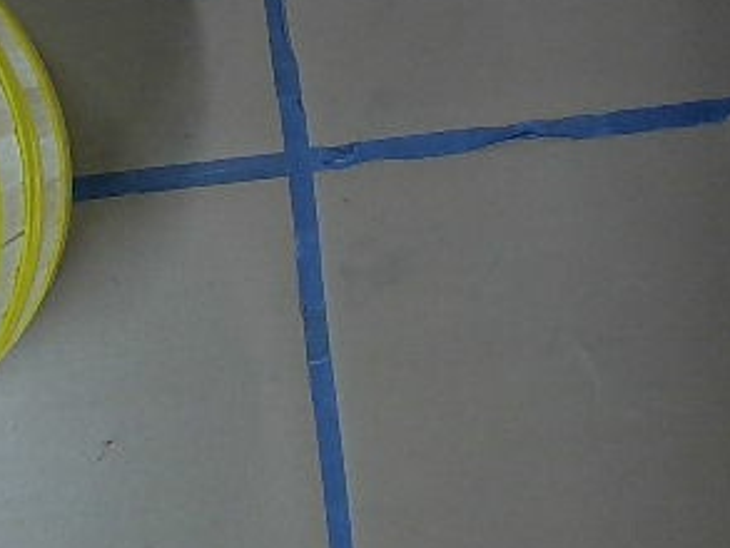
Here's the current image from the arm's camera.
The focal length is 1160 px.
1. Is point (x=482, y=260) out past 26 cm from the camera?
yes
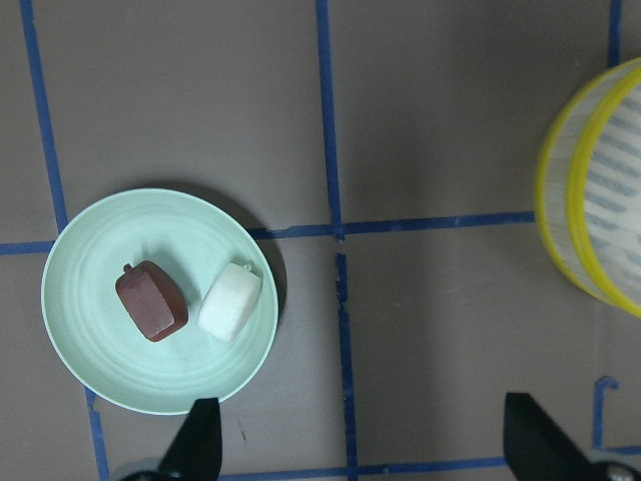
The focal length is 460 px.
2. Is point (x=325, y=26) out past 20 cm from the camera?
yes
